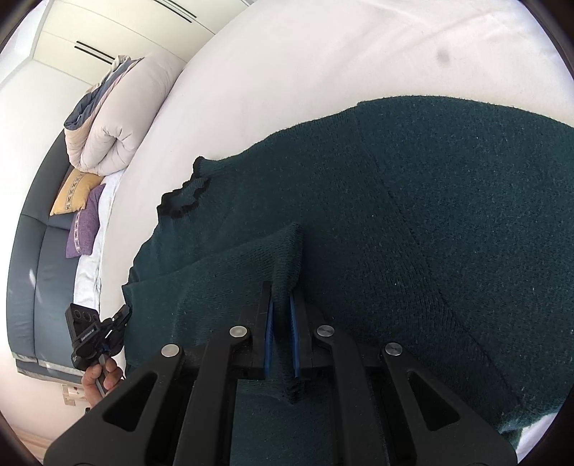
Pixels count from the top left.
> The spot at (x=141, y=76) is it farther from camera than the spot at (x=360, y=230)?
Yep
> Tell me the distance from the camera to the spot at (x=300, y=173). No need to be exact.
About 202 millimeters
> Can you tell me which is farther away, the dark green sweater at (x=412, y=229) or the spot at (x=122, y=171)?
The spot at (x=122, y=171)
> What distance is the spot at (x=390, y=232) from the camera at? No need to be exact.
About 142 millimeters
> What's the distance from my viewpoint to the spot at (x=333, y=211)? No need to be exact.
About 172 millimeters
